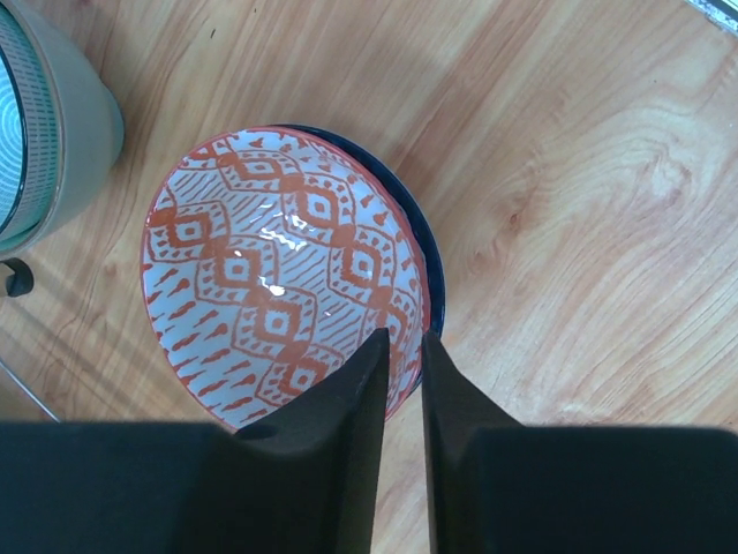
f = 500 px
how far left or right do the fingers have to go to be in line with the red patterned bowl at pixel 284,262 2.1 inches left
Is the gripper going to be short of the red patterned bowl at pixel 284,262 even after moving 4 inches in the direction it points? no
